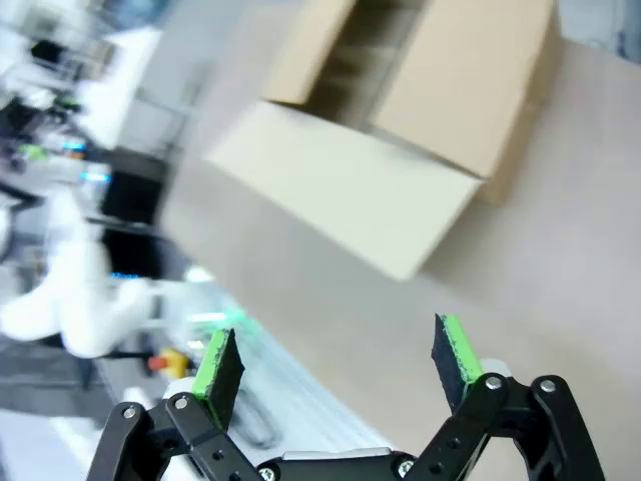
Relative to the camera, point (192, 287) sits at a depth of 83.3 cm.
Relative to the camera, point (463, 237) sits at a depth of 41.7 cm.
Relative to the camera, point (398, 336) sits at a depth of 45.1 cm.
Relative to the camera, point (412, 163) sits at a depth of 35.1 cm.
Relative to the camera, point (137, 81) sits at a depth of 133.4 cm.
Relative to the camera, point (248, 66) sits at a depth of 72.0 cm.
